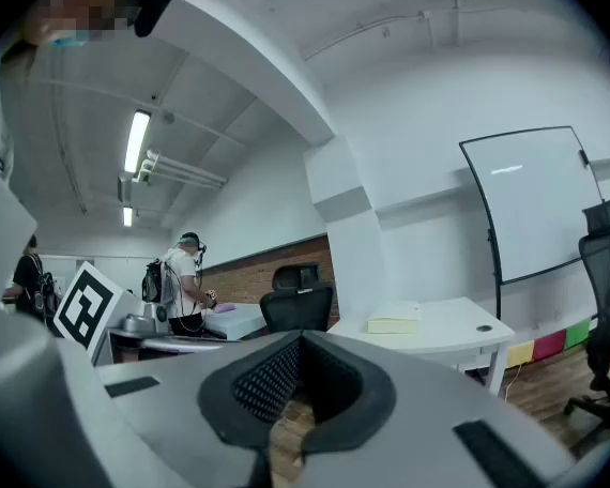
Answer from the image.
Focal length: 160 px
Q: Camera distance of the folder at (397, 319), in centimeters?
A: 59.4 centimeters.
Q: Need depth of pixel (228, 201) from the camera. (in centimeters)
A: 236.9 centimeters.
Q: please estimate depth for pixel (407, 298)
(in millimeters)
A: 1086 millimeters.
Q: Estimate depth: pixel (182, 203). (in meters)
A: 3.244 meters.
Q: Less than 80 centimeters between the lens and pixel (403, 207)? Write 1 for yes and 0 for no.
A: 0
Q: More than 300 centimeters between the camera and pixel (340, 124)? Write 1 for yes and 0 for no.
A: 0
